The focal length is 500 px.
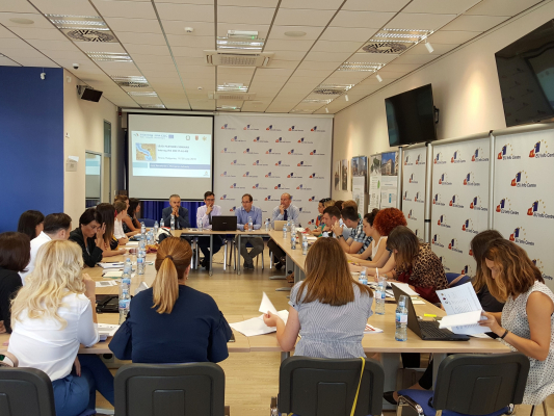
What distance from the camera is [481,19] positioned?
5.16 metres

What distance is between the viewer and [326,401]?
6.88 feet

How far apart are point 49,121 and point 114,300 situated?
5.55m

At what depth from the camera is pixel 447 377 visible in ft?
7.07

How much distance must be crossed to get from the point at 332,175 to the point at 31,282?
11.1m

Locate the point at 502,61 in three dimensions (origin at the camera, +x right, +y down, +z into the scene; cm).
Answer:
(216, -140, 478)

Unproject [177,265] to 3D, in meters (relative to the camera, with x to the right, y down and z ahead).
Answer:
(-0.45, 0.26, 2.25)

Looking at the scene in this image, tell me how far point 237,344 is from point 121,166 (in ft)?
35.5

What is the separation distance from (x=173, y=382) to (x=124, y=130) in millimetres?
11570

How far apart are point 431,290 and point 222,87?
651 cm

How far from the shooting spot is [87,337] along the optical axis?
2380 millimetres

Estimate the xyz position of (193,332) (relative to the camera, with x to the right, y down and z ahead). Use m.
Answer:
(-0.36, 0.54, 2.16)

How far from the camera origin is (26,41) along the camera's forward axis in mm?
6238

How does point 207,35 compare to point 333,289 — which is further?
point 207,35

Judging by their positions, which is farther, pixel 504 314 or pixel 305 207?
pixel 305 207

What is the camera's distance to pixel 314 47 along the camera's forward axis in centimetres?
628

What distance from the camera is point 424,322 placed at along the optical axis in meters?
2.96

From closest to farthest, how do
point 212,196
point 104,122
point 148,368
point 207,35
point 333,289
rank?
point 148,368
point 333,289
point 207,35
point 212,196
point 104,122

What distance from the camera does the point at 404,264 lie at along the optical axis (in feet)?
12.9

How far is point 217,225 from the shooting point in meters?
8.57

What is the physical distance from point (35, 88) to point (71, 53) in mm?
1395

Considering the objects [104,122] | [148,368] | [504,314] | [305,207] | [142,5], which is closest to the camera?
[148,368]
